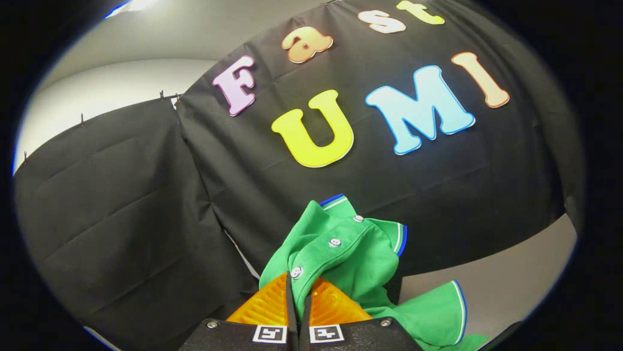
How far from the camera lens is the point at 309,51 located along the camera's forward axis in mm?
725

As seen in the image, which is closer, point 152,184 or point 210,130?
point 152,184

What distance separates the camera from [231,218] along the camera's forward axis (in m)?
0.88

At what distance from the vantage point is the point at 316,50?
2.341ft

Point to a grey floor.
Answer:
(508, 279)

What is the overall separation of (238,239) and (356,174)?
65.1 centimetres

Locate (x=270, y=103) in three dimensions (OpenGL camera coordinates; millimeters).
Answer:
(-185, 383, -836)

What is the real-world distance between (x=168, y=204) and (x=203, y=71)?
161.8cm

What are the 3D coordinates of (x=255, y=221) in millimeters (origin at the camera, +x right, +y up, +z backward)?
(-263, -244, -878)

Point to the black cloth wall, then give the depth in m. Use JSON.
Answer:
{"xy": [142, 207], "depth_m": 0.625}

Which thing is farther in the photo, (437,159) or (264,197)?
(264,197)

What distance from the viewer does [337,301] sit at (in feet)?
0.29

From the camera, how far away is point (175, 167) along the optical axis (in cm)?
83.6

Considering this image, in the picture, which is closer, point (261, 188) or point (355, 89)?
point (355, 89)

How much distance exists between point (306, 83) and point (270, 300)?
34.47 inches

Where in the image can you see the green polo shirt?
(351, 255)

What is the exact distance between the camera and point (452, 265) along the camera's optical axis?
63.9 centimetres

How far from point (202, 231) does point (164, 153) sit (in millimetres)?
510

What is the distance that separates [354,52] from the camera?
0.67 metres

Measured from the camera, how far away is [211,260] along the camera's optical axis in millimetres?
760
